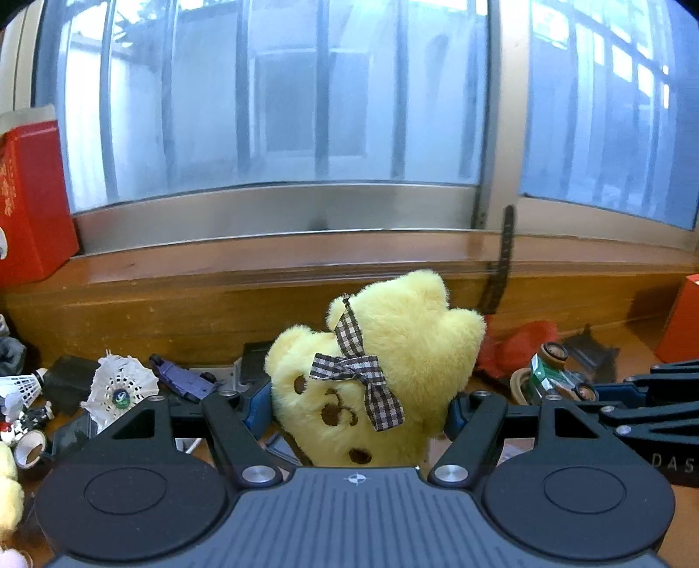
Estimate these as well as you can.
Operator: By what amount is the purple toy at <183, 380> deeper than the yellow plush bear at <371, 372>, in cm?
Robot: 14.0 cm
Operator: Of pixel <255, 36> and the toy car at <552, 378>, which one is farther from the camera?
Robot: Pixel <255, 36>
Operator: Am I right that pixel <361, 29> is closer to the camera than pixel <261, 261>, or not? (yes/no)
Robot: No
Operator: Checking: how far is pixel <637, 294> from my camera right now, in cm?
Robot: 35.3 cm
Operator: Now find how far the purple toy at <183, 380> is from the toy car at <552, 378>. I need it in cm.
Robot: 27.8 cm
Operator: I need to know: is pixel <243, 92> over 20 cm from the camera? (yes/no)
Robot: Yes
